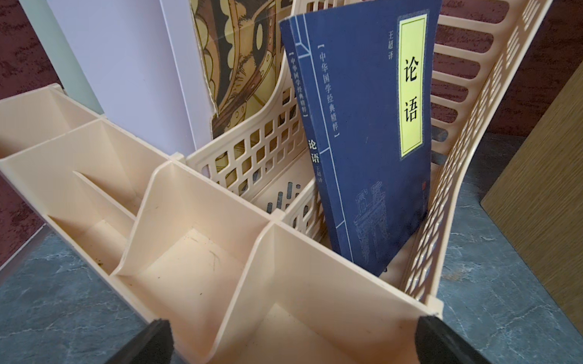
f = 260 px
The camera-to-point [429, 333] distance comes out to 8.6 centimetres.
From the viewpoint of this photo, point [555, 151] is 21.0 centimetres away.
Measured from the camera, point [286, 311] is 18.4 centimetres away.
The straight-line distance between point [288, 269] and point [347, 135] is 8.5 centimetres.
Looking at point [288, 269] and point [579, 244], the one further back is point [579, 244].
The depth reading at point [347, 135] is 16.3 centimetres.
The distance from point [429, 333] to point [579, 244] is 20.4 centimetres.
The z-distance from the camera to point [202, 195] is 16.2 centimetres.
